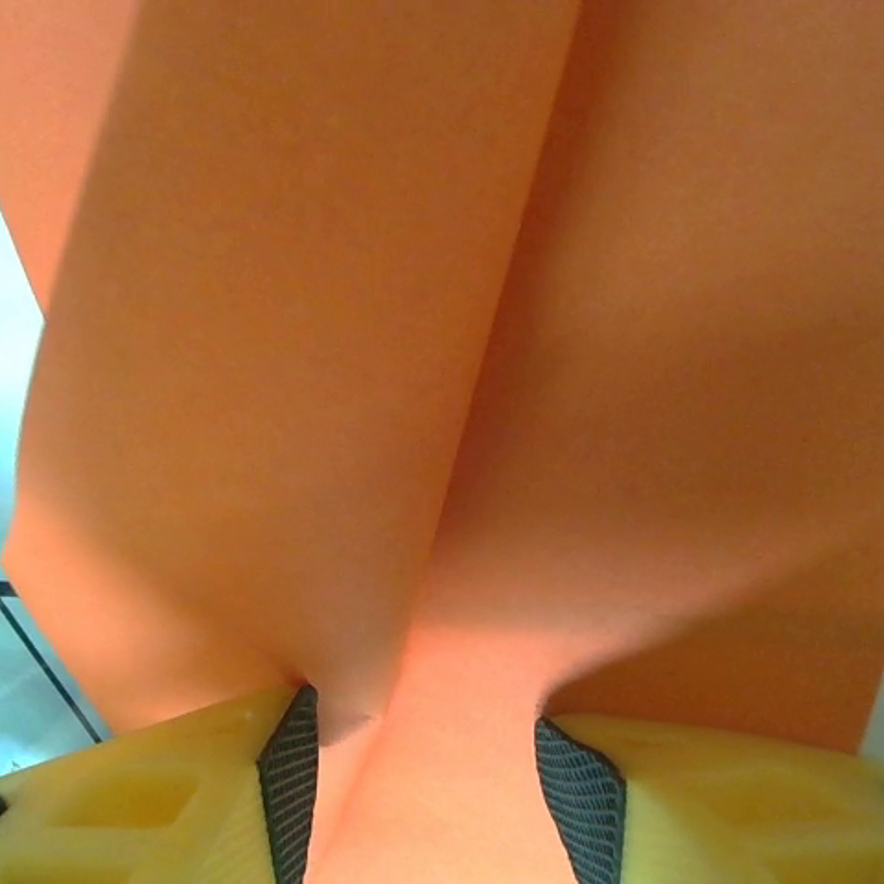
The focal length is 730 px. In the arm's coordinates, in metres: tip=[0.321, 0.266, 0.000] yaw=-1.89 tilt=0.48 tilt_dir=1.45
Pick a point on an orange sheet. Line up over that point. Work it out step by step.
Orange sheet: at (660, 516)
Spot straight below the gripper: (450, 714)
Gap right in the picture ≈ 0.021 m
Gap up in the picture ≈ 0.034 m
Picture right, in the arm's axes = (cos(yaw), sin(yaw)) = (cos(-1.89), sin(-1.89)) = (-0.314, -0.949)
Picture up, in the arm's axes = (-sin(yaw), cos(yaw)) = (0.949, -0.314)
Move = gap right * picture right + gap up * picture up = 0.021 * (-0.314, -0.949) + 0.034 * (0.949, -0.314) = (0.026, -0.031) m
Goal = tip + move = (0.321, 0.266) + (0.026, -0.031) = (0.347, 0.235) m
Distance to move = sqrt(0.026^2 + (-0.031)^2) = 0.040 m
Lined up to begin with (within 0.02 m)? 0.040 >= 0.02, so no
